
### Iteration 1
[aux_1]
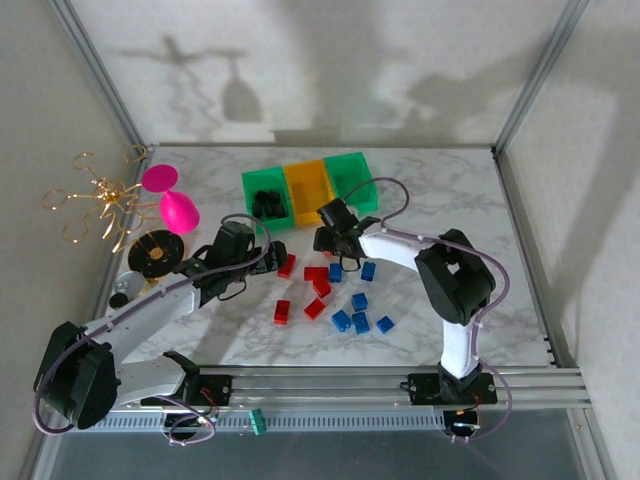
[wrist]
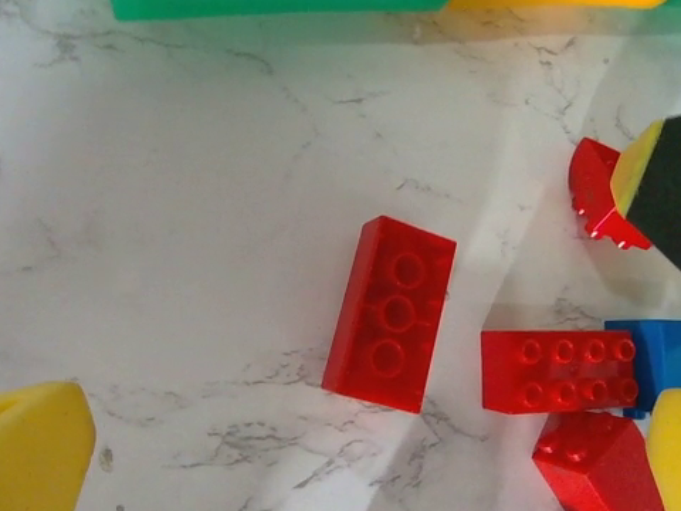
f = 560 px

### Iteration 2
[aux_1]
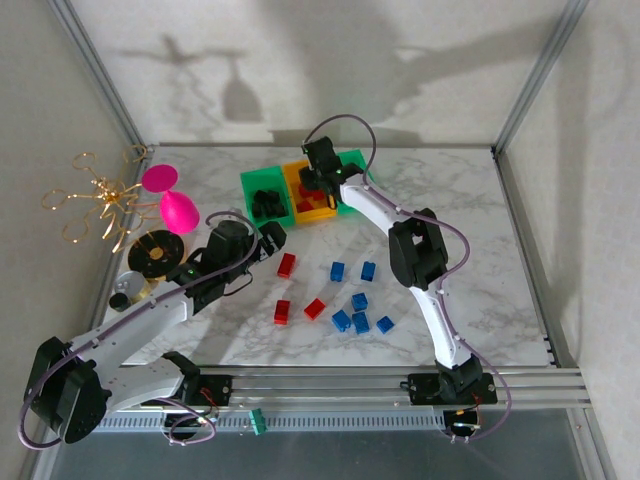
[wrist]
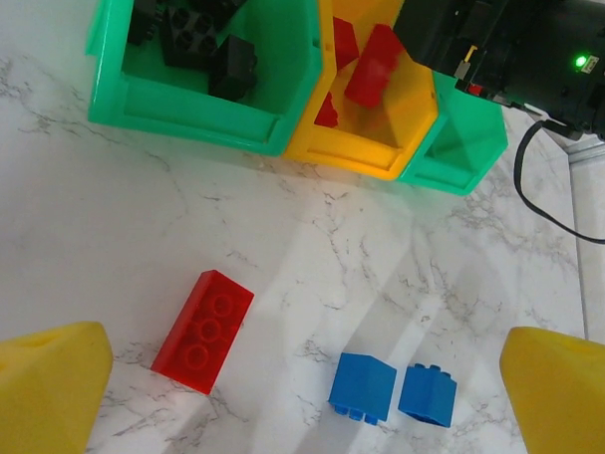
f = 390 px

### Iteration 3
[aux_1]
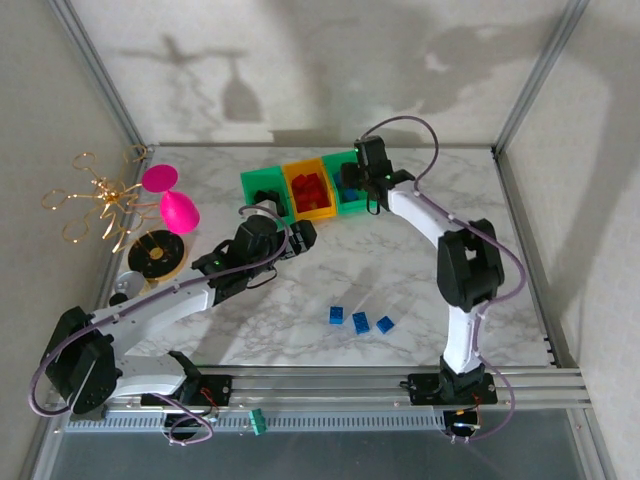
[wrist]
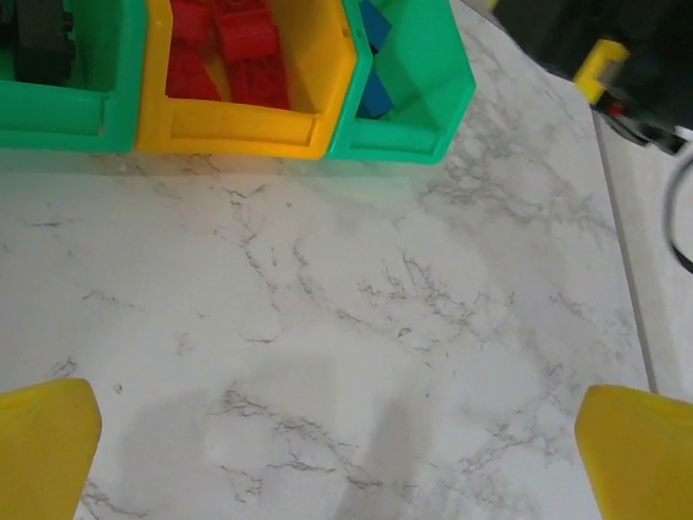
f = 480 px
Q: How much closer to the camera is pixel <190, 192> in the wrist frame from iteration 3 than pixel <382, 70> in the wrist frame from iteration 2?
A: 5.4 cm
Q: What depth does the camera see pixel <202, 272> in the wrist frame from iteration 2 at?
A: about 24.4 cm
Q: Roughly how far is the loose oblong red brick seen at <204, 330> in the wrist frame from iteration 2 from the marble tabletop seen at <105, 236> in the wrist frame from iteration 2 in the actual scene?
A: about 7.8 cm
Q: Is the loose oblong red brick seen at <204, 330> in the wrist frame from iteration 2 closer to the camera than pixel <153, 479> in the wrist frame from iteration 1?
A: no
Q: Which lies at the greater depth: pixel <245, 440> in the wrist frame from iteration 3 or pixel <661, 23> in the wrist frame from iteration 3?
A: pixel <245, 440> in the wrist frame from iteration 3
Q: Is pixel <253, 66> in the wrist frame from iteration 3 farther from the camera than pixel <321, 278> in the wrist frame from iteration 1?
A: yes
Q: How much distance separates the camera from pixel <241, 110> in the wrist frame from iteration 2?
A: about 23.7 cm
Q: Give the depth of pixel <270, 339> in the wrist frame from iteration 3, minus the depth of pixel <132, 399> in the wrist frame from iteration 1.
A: 10.3 cm
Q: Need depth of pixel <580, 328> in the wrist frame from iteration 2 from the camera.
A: about 62.1 cm
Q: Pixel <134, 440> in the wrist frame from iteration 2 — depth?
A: about 21.1 cm
